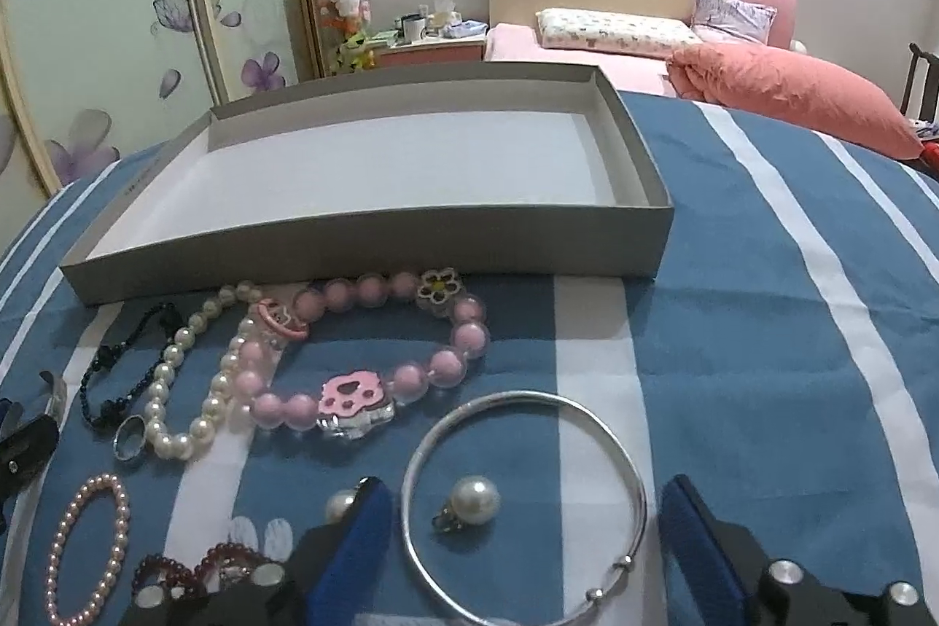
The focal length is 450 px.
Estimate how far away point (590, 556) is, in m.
0.114
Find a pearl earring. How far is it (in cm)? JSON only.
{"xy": [474, 500], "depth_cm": 11.4}
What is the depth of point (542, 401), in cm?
14.3
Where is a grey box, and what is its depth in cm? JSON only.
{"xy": [563, 118], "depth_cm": 27.5}
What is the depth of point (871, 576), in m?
0.104
